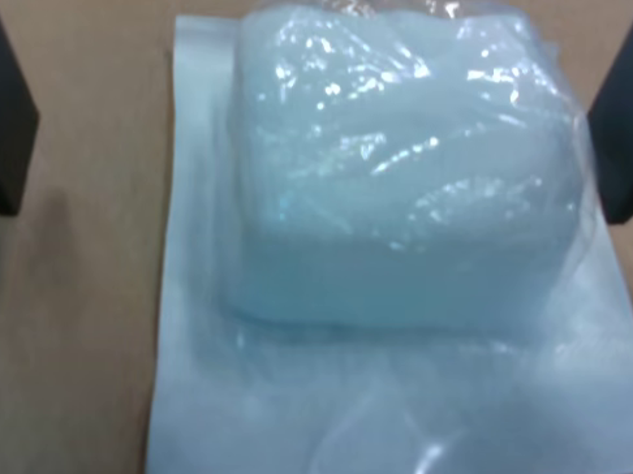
depth from camera for the cotton packet @ column 405, row 227
(a) 10.5 centimeters
(b) 7.4 centimeters
(a)
Camera distance of the point at column 370, row 115?
(a) 11.1 centimeters
(b) 18.4 centimeters
(a)
Would you say the point at column 84, row 201 sits under 20 centimeters away from the camera?
(a) No
(b) Yes
(b)
How far is the point at column 255, row 190 from me, looking through this camera?
(a) 10.6 centimeters
(b) 6.0 centimeters
(a)
What distance is there between the cotton packet @ column 405, row 227 and the point at column 250, row 419?
(a) 1.7 centimeters
(b) 0.4 centimeters
(c) 3.5 centimeters
(d) 0.8 centimeters
(c)
